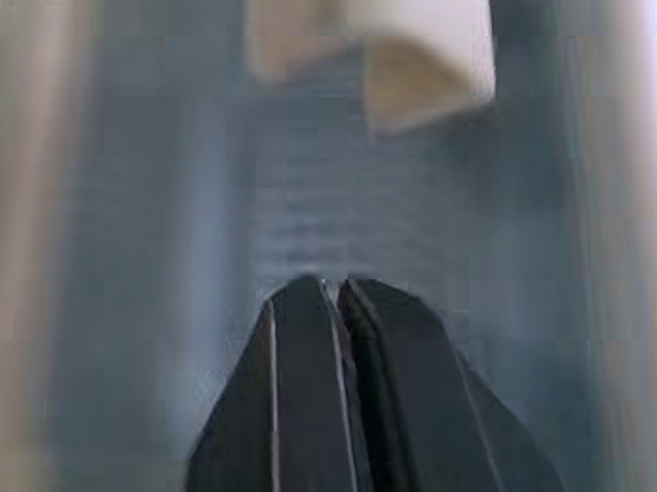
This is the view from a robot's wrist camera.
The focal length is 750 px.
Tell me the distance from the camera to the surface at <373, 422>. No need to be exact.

The depth is 0.07m.

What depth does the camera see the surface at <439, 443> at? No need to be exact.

The surface at <439, 443> sits about 0.07m away.

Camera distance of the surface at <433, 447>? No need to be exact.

About 0.06m from the camera.

